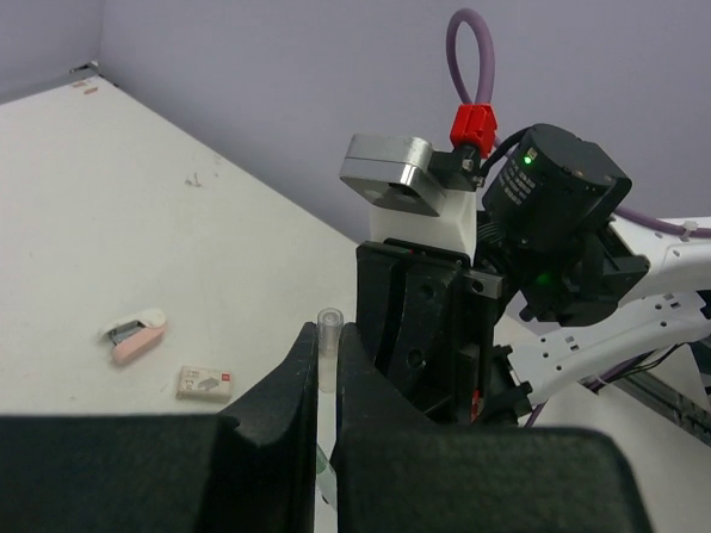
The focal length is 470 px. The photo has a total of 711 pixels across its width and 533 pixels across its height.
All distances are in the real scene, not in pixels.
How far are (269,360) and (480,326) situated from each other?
0.37 metres

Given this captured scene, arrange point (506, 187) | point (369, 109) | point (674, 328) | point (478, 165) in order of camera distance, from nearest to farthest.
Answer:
point (478, 165) → point (506, 187) → point (674, 328) → point (369, 109)

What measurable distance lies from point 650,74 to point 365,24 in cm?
37.2

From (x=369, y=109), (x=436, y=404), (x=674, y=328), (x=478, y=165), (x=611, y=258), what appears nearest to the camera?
(x=478, y=165)

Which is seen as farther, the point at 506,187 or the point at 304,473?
the point at 506,187

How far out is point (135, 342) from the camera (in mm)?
473

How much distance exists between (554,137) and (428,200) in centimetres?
10.4

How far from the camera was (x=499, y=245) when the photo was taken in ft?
0.93

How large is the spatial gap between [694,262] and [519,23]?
0.39 m

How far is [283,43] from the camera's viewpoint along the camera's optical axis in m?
0.70

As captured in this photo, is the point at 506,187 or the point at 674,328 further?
the point at 674,328

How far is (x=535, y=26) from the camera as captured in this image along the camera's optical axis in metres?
0.59

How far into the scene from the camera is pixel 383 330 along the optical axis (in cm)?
23.5

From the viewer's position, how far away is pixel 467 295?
0.758 feet

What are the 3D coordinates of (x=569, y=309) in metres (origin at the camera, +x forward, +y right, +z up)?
(0.314, 0.145, -0.029)

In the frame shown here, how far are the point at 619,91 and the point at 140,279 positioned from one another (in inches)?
25.24

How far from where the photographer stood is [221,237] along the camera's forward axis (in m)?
0.66

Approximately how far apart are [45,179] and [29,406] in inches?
12.18

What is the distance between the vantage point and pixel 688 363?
1.06 metres

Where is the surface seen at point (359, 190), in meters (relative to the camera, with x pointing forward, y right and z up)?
(0.225, 0.002, 0.037)

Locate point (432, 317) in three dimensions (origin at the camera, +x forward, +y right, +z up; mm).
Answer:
(217, 36, -24)

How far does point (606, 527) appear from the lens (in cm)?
3.0
